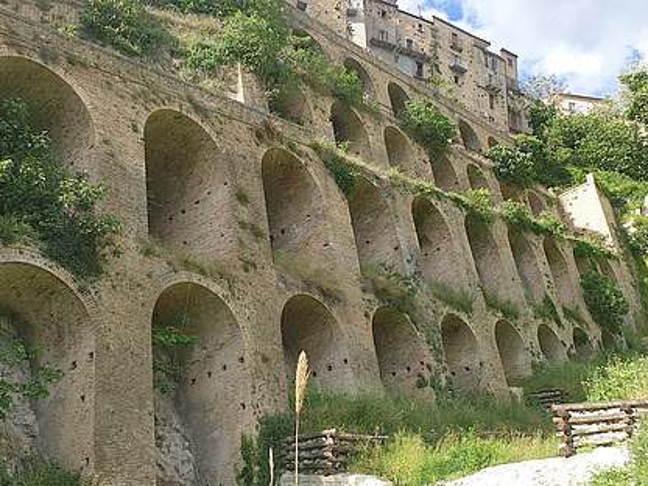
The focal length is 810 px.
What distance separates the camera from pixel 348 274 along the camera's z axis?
61.6 ft

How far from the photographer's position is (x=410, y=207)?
22868 mm

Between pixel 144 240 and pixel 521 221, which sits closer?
pixel 144 240

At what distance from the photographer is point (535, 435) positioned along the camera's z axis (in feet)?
51.7

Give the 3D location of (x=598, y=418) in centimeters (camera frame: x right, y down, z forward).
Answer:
(384, 245, 1139)

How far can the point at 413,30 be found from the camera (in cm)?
4948

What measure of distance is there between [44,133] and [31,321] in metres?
3.52

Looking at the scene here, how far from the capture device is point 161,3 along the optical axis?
29.0 meters

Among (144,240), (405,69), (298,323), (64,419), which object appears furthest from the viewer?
(405,69)

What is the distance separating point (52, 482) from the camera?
11.2 m

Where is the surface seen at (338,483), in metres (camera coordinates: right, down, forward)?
(0.23, 3.79, 12.71)

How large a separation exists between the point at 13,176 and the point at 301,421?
21.4ft

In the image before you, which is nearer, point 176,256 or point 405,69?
point 176,256

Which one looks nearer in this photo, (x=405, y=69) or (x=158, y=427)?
(x=158, y=427)

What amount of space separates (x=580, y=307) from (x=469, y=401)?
37.9 ft

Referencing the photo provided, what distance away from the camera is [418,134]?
28.9m

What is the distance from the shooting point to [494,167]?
1274 inches

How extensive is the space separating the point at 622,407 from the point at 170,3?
75.7ft

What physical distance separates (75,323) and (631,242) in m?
28.9

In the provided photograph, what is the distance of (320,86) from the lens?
2621 cm

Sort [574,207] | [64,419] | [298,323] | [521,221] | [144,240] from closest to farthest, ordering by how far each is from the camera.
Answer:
1. [64,419]
2. [144,240]
3. [298,323]
4. [521,221]
5. [574,207]

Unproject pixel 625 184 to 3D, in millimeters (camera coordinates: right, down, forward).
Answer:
(14176, -2750, 38397)

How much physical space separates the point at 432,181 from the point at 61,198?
16.4 metres
